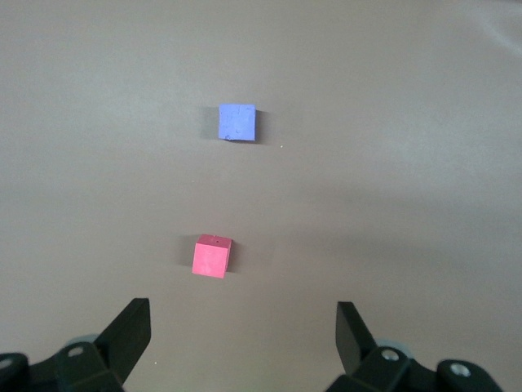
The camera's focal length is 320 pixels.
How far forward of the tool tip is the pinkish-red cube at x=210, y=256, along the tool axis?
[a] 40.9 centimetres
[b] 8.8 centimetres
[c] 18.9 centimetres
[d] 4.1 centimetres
[a]
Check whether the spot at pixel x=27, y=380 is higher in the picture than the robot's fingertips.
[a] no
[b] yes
[a]
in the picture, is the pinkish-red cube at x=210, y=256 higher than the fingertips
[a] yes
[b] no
[a]
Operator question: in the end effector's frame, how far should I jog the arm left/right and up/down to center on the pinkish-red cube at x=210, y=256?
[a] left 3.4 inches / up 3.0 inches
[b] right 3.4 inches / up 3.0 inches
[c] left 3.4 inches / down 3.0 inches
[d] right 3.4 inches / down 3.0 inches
[c]
